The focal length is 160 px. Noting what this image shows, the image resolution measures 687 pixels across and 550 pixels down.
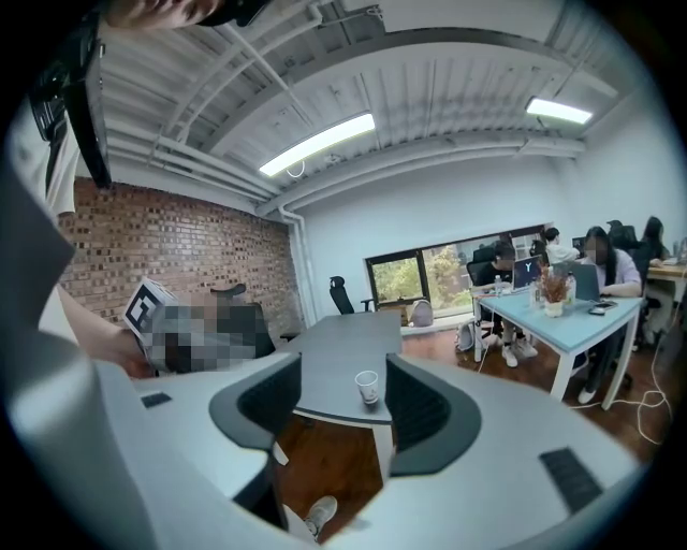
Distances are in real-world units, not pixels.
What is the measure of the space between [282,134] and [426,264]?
8.757 ft

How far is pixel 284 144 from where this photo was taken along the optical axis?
1.586 meters

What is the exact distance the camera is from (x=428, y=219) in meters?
2.254

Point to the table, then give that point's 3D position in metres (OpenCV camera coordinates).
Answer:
(344, 344), at (0.001, 0.436, 0.947)

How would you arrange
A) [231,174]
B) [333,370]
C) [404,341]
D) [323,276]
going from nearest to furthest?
[333,370], [231,174], [404,341], [323,276]

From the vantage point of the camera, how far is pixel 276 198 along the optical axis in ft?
7.125

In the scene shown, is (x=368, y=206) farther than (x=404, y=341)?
Yes

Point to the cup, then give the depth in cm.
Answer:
(367,387), 42.4 cm

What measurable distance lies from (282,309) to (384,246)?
76.57 inches

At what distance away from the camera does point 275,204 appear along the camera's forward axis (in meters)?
2.189

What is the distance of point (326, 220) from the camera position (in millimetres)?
2758

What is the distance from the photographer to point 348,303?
2221 millimetres

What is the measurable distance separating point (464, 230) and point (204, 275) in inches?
137.41

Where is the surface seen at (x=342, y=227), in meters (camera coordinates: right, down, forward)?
(-0.015, -0.781, 2.675)

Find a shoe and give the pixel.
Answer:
(311, 516)

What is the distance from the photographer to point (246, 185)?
1775 millimetres

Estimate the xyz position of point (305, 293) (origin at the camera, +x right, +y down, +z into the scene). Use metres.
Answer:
(-0.675, 0.359, 2.785)

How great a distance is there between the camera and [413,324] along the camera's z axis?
2385mm

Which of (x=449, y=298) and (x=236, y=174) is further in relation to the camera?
(x=449, y=298)

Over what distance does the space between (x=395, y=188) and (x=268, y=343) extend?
8.866 feet
